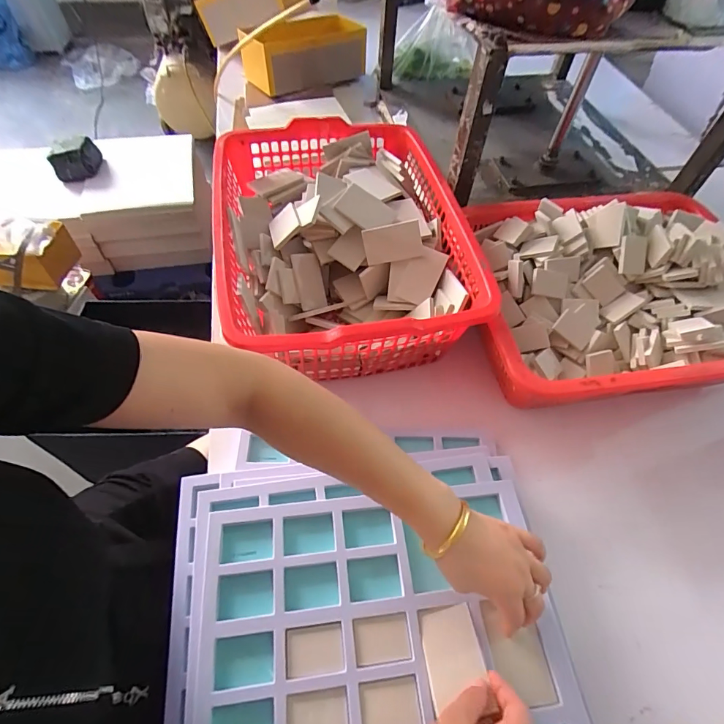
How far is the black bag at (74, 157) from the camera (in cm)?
140.0
